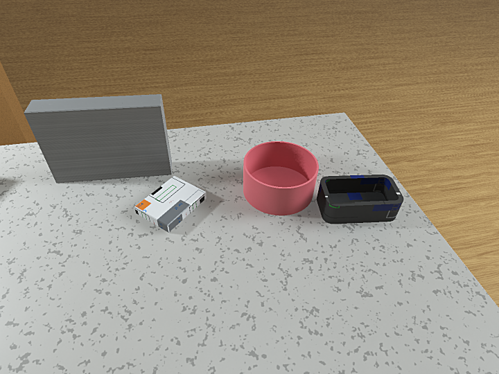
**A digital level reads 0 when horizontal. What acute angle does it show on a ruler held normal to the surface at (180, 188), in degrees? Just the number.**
90

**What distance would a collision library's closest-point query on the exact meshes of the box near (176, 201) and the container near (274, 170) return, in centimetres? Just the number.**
4.3

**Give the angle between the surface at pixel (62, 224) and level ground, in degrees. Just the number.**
0

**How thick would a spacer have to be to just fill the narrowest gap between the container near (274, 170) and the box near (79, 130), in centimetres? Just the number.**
9.0

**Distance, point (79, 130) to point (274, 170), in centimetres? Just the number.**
22.5

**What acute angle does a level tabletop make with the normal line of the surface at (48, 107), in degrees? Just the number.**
89

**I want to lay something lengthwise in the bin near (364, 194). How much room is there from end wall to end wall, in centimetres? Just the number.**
7.3

